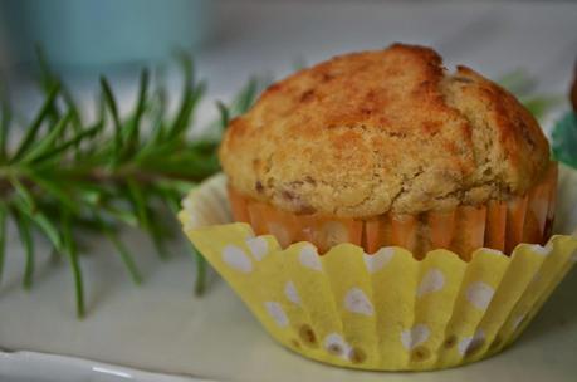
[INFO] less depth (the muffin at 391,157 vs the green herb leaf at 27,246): muffin
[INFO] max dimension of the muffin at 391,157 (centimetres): 6.8
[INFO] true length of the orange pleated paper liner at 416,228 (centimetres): 6.4
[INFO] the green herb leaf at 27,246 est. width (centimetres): 0.2
